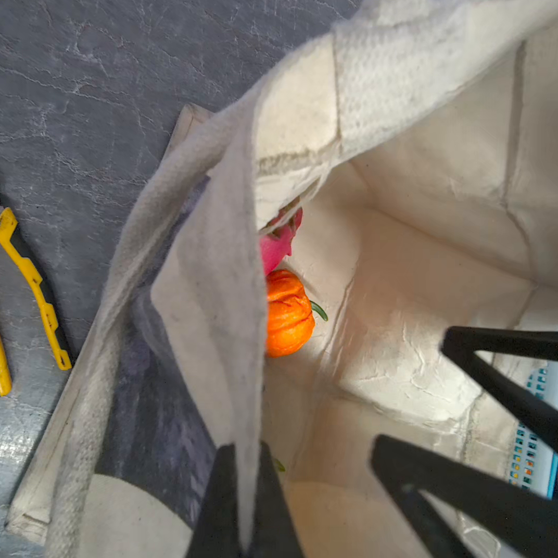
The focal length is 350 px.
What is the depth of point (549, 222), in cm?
17.3
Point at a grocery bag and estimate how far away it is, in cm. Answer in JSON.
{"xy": [433, 94], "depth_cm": 9.5}
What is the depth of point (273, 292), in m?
0.298
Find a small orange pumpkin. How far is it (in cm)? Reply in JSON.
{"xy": [290, 312], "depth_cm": 29.8}
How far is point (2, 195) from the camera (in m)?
0.271
